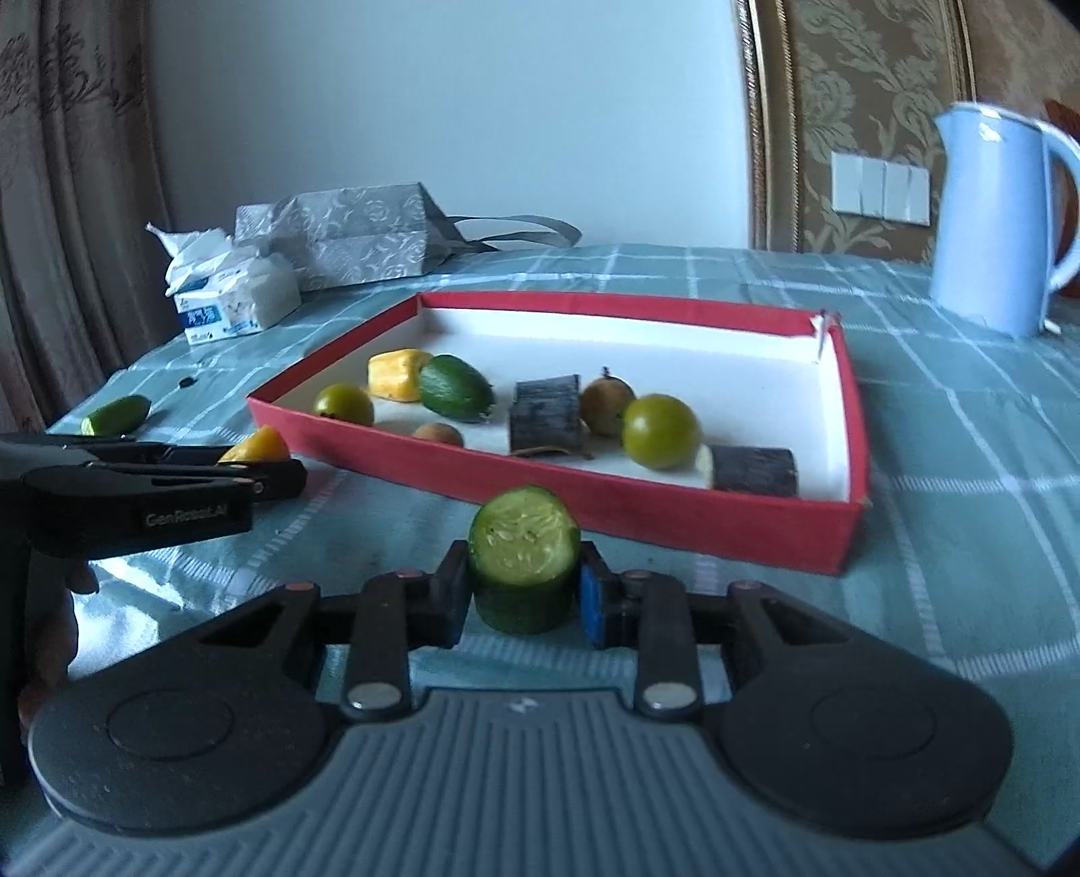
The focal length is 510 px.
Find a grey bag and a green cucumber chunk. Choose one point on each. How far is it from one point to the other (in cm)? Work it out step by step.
Grey bag: pixel (380, 233), depth ~ 56.4 cm
Green cucumber chunk: pixel (523, 537), depth ~ 12.8 cm
Offset in the image plane ~ 31.7 cm
Depth offset = 56.4 - 12.8 = 43.6 cm
Distance = sqrt(offset in the image plane**2 + depth offset**2) = sqrt(31.7**2 + 43.6**2) = 53.9 cm
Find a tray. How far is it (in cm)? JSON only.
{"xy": [763, 376], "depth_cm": 28.1}
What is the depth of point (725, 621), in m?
0.082
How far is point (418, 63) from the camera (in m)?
0.681
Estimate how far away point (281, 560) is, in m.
0.197
